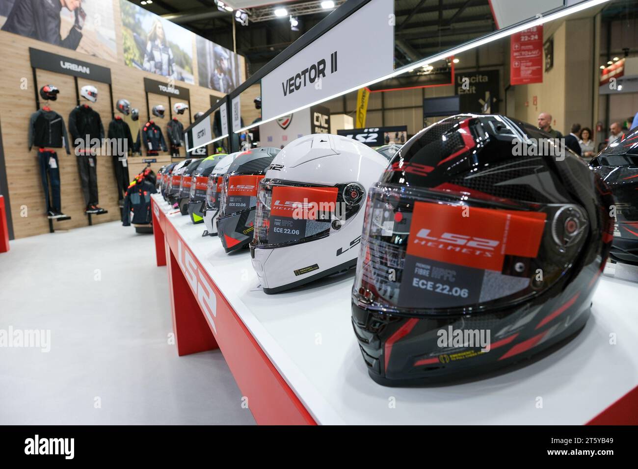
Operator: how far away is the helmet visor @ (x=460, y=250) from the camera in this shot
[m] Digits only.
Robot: 0.532
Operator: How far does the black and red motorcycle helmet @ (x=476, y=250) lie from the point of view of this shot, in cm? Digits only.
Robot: 53.0
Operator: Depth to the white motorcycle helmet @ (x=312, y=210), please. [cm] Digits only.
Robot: 88.8
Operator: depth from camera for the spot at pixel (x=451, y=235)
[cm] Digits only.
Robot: 53.3
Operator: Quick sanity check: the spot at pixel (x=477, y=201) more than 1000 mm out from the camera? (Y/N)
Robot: N
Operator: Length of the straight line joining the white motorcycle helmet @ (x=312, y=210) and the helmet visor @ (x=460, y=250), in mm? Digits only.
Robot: 394
